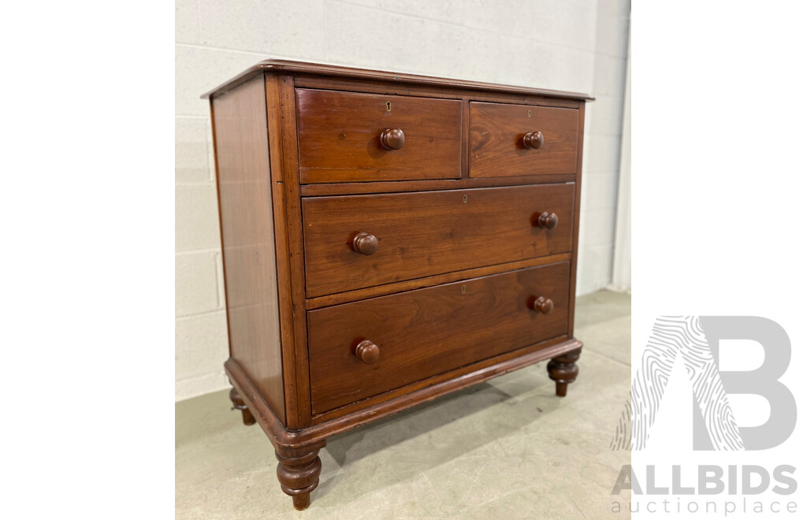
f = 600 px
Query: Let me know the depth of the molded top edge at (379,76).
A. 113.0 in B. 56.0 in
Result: B.
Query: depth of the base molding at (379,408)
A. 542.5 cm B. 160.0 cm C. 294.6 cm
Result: B.
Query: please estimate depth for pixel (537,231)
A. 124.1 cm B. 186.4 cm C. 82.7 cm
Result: B.
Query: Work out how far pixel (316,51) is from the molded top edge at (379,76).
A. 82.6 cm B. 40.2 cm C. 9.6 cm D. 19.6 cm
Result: A.
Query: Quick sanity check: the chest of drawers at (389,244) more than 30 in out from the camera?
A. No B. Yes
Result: B.
